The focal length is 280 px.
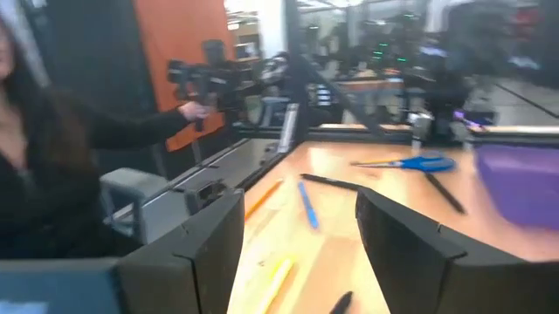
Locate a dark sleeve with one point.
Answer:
[131, 131]

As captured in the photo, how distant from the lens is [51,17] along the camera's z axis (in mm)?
1692

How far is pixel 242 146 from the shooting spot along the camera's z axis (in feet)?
11.336

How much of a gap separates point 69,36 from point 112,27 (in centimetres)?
31.3

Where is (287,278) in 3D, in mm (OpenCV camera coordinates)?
(11, 140, 327)

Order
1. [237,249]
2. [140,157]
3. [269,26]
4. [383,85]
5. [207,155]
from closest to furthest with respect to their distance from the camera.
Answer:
1. [237,249]
2. [383,85]
3. [140,157]
4. [207,155]
5. [269,26]

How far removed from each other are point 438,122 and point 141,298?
0.750 metres

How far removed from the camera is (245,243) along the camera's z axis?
397mm

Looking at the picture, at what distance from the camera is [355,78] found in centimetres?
203.7

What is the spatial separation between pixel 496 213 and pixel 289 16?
60.6 cm

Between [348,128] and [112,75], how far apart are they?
1.917m

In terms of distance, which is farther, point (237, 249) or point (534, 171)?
point (534, 171)

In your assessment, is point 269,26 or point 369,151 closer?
point 369,151

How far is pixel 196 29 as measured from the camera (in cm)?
268.4

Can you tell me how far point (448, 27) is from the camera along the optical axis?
1.650 feet

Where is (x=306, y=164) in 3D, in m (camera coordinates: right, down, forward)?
(0.062, 0.017, 0.646)

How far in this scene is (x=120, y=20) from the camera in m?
2.068

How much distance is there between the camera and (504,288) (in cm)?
4.6
